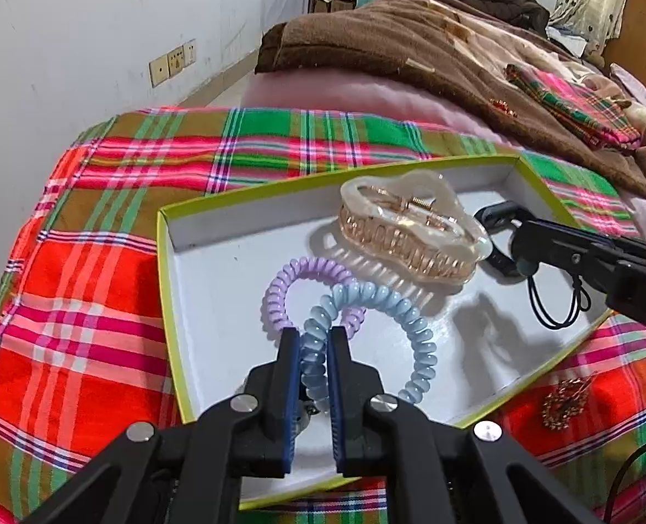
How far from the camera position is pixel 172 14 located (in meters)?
0.79

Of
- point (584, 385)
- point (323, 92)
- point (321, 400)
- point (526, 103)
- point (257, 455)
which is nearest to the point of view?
point (257, 455)

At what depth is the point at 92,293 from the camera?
161mm

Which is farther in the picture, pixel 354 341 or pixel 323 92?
pixel 323 92

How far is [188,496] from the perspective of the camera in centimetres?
4.9

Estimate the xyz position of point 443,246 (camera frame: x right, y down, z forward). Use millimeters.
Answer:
(61, -8, 165)

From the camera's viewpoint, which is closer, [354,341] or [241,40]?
[354,341]

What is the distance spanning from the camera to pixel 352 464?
2.65 inches

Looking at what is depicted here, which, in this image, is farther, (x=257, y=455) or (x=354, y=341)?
(x=354, y=341)

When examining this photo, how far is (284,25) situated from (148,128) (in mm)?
294

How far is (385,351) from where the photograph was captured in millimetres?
168

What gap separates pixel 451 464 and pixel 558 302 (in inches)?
7.59

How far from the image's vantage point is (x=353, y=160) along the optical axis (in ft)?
0.84

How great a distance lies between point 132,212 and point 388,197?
166 millimetres

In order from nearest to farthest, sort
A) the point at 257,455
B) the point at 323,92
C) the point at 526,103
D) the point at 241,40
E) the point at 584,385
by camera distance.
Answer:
the point at 257,455 < the point at 584,385 < the point at 323,92 < the point at 526,103 < the point at 241,40

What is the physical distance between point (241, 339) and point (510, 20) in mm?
2345

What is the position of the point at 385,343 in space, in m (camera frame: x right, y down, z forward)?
(0.032, 0.042, 0.171)

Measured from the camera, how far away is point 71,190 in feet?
0.68

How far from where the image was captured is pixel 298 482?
0.12 meters

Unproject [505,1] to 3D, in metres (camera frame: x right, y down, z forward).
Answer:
(1.168, -1.609, 1.420)

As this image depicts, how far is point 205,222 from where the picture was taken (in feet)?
0.61

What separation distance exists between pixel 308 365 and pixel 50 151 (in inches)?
34.11

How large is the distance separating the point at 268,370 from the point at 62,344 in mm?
131
